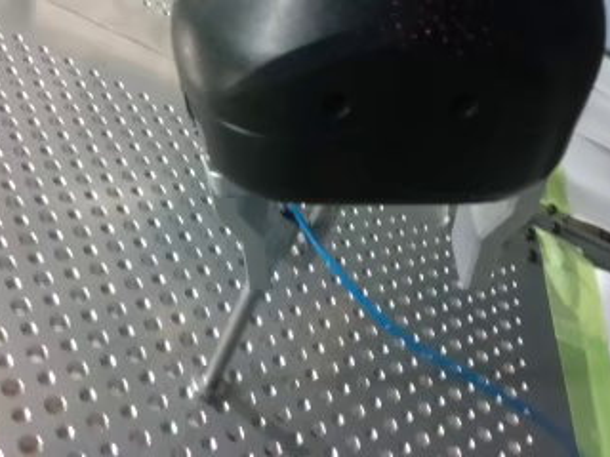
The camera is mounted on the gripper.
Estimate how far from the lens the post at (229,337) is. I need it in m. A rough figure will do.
0.27 meters
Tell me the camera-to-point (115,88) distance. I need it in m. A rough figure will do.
0.44 meters
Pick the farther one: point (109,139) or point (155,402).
Point (109,139)
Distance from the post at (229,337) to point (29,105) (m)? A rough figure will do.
0.24 meters
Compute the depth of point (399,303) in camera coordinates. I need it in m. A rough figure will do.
0.39 meters
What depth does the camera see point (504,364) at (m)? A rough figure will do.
0.38 meters
